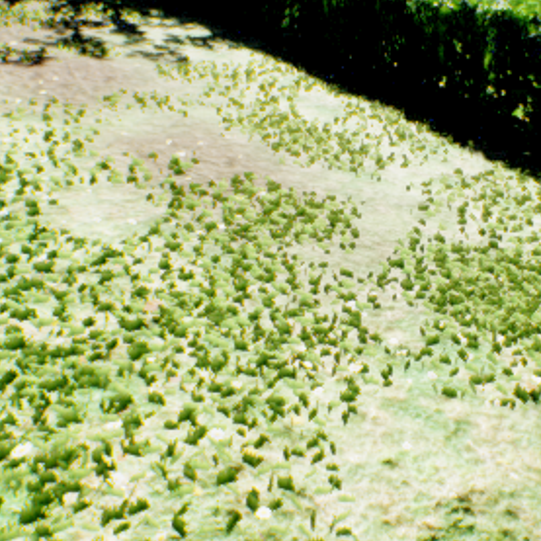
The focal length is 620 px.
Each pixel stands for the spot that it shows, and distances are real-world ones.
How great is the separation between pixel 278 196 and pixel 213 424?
11.8 ft

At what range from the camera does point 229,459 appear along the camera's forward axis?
12.0 feet

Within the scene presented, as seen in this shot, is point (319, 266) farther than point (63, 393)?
Yes

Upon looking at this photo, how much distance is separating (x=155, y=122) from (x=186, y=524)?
22.7 feet

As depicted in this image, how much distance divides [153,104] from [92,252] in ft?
16.3

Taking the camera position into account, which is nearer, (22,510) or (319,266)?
(22,510)

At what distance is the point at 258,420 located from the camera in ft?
13.0

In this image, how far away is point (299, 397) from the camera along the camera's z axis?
408cm

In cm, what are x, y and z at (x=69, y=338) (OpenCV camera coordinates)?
(-129, 45, 459)

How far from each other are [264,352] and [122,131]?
523cm

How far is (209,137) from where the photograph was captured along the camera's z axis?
8626mm

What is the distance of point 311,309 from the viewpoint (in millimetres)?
4988

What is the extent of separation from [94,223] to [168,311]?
67.2 inches

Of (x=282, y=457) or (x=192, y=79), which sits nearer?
(x=282, y=457)

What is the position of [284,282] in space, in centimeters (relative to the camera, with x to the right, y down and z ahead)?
(15, 9, 541)

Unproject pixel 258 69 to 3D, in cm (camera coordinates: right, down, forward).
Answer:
(-15, -407, 1279)

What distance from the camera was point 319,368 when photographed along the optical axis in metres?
4.41

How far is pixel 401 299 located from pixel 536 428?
1.63 meters

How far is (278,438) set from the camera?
12.6 ft

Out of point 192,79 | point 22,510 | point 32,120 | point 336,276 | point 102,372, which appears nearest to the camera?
point 22,510

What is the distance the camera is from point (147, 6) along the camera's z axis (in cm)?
1805

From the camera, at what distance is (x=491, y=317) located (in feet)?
16.9

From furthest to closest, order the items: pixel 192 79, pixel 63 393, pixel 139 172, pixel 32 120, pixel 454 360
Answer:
pixel 192 79 → pixel 32 120 → pixel 139 172 → pixel 454 360 → pixel 63 393
